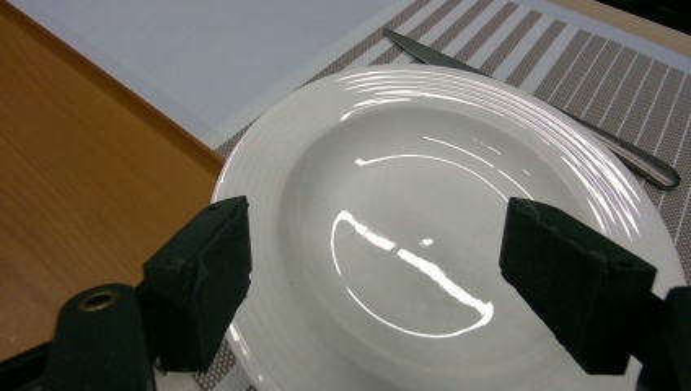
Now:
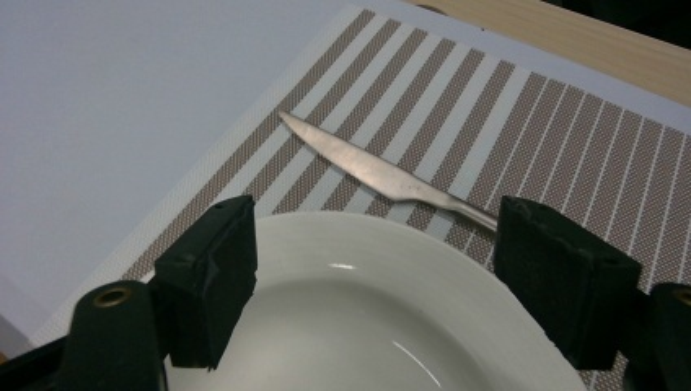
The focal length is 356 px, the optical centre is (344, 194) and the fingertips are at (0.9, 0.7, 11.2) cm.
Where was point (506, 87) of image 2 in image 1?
[560, 35]
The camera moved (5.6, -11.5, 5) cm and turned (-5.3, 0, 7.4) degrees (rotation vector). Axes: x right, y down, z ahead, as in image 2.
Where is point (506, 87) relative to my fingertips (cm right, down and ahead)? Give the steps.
Match in image 1: (560, 35)
Lens distortion: small
With the camera's turn undone = (560, 35) rotated by (5.3, 0, -7.4) degrees = (546, -35)
Parallax in y = -35 - 87 = -122 px
Pixels from centre = -35 - 194 = -229 px
Depth = (focal length * move down - pixels from centre * move ahead) / parallax = (356 * (-11.5) - (-229) * 5) / (-122) = (-4094 - (-1145)) / (-122) = -2949 / (-122) = 24.2 cm
Right of the camera: about 11.1 cm
Down from the camera: about -7.4 cm
From the fingertips = (right, down, depth) - fingertips = (11.1, -7.4, 24.2) - (0.9, 0.7, 11.2) = (10.2, -8.1, 13.0) cm
Would closing now pinch that exact spot? no
